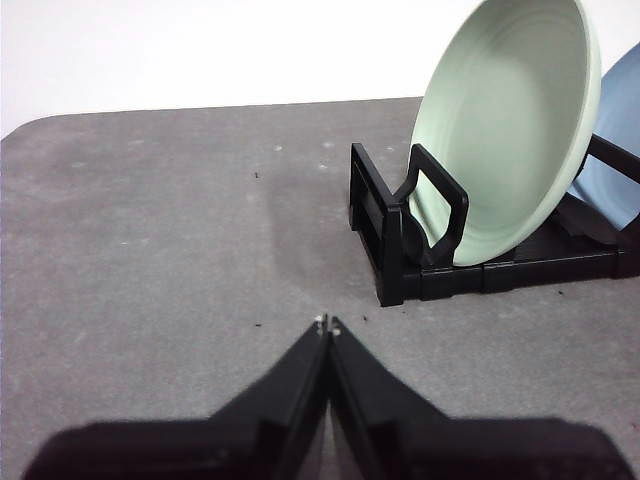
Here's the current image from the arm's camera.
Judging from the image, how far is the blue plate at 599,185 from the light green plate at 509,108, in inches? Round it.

6

